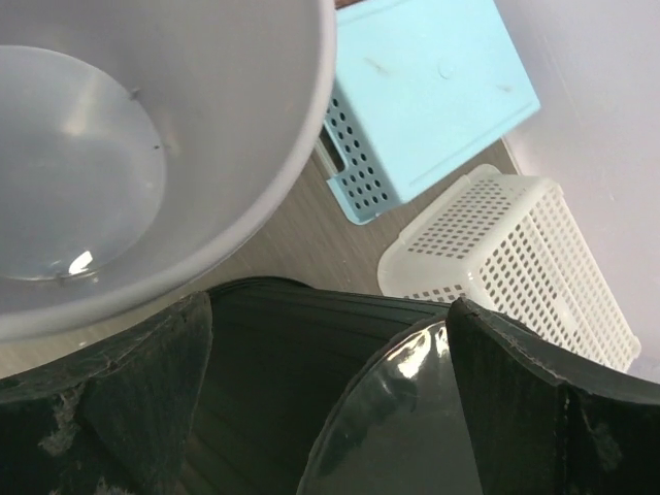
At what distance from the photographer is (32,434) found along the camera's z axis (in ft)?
0.205

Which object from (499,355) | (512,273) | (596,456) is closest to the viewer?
(596,456)

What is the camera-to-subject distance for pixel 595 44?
1.689ft

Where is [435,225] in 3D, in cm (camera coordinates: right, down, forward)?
(12.8, -2.7, 53.8)

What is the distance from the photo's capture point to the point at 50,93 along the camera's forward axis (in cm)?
37.2

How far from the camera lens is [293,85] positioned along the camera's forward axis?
20.1cm

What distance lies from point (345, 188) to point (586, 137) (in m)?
0.340

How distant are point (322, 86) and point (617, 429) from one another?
0.516 ft

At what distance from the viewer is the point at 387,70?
0.439 metres

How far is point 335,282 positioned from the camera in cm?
48.4

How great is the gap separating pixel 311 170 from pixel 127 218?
19.1 centimetres

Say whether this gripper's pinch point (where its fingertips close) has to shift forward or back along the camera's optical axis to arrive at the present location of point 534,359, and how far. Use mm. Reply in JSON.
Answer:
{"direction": "back", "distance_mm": 59}

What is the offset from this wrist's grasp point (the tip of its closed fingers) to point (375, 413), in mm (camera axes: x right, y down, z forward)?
(19, 44, 23)

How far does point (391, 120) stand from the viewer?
1.430 feet

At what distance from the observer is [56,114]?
373 mm

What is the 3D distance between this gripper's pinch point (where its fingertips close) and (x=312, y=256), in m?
0.326

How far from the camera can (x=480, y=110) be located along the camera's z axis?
0.497m

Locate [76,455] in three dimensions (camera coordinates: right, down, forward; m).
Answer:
(-0.042, 0.035, 0.074)

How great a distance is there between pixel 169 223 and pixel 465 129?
1.049 feet

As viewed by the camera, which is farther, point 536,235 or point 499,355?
point 536,235

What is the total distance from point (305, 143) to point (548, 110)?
0.540 meters

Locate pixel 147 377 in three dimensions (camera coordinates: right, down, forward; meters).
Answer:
(-0.041, 0.029, 0.100)

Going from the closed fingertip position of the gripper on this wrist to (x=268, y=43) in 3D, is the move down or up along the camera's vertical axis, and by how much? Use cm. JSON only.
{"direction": "up", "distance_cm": 12.3}

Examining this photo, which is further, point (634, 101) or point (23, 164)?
point (634, 101)

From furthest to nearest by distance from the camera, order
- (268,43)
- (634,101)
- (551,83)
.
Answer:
1. (551,83)
2. (634,101)
3. (268,43)

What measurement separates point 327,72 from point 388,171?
253 millimetres
